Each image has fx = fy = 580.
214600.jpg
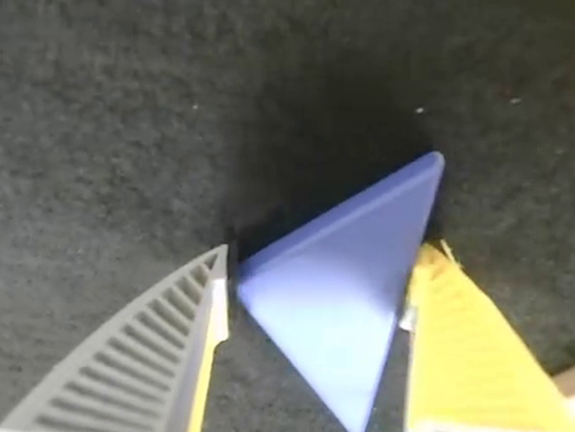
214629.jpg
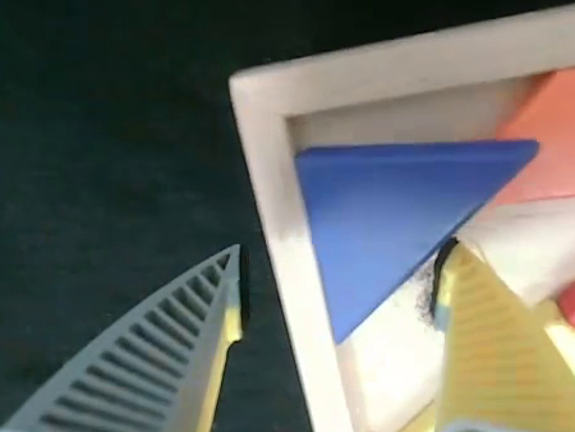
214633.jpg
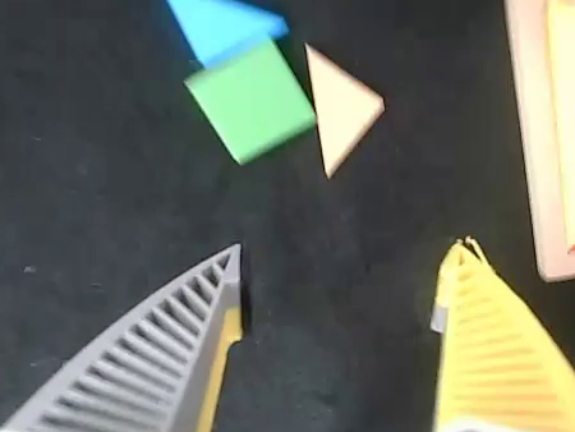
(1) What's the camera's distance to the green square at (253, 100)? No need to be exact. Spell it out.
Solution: Two hundred two millimetres.
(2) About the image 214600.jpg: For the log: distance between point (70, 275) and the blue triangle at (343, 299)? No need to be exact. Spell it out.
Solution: Fifty-six millimetres.
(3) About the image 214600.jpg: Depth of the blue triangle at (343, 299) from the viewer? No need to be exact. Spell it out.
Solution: One hundred thirteen millimetres.
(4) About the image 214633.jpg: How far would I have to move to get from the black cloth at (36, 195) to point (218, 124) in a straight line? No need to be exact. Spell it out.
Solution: Eighty-one millimetres.
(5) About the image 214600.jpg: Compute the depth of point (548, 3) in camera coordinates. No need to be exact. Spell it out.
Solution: Ninety millimetres.
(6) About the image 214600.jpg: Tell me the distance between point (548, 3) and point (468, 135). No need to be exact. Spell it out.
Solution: Twenty-four millimetres.
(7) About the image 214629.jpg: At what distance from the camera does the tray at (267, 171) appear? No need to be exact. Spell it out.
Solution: One hundred twenty-four millimetres.
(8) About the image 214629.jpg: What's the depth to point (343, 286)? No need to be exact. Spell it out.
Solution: One hundred thirty-one millimetres.
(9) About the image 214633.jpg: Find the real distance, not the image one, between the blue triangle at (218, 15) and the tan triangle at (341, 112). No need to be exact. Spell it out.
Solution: Fifty-five millimetres.
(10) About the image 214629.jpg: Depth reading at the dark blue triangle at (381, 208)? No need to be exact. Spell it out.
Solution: One hundred twenty-one millimetres.
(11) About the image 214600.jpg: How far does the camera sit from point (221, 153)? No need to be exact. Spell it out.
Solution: One hundred six millimetres.
